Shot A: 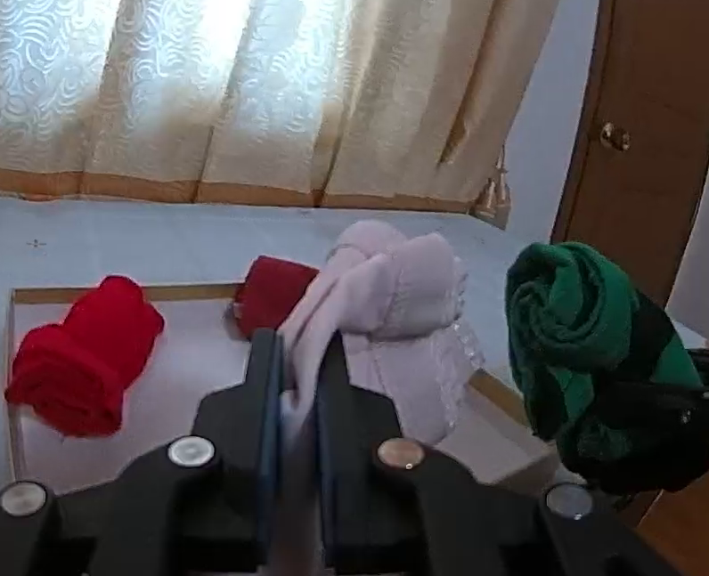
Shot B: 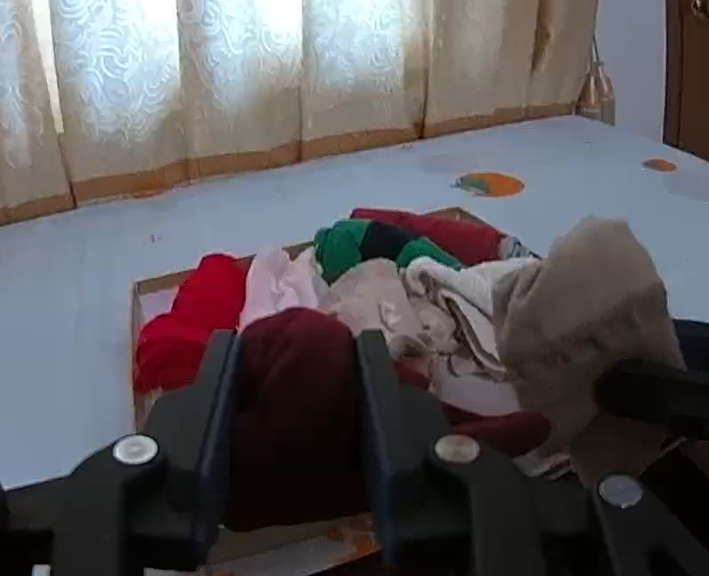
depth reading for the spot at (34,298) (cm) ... 47.1
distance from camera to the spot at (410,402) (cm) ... 10.2
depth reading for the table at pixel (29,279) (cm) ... 50.4
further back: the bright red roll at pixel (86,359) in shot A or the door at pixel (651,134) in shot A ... door
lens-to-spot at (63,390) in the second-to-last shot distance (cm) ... 23.8
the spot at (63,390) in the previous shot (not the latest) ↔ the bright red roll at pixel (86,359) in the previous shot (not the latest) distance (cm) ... 2.0
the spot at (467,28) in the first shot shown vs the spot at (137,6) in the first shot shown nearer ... spot at (137,6) in the first shot shown
